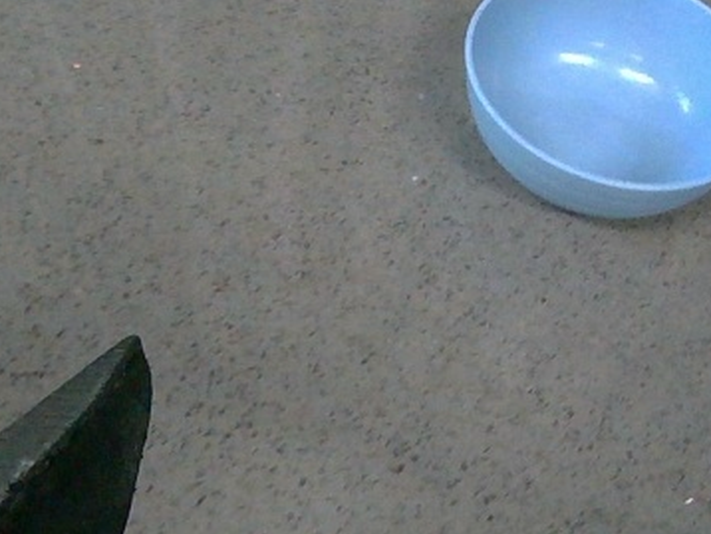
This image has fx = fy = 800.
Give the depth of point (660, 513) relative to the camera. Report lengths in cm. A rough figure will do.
Relative to the camera, point (660, 513) sits at a depth of 28 centimetres.
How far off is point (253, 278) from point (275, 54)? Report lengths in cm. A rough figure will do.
Straight-line distance, point (275, 54) to point (253, 278): 13 centimetres.
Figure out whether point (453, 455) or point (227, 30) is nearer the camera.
Looking at point (227, 30) and point (453, 455), the camera sits closer to point (453, 455).
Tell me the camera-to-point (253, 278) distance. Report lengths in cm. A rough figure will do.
Point (253, 278) appears at a camera distance of 33 centimetres.
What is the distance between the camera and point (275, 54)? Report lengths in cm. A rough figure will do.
The camera sees point (275, 54) at a depth of 40 centimetres.
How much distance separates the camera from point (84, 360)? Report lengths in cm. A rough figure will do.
From the viewpoint of this photo, point (84, 360) is 30 centimetres away.
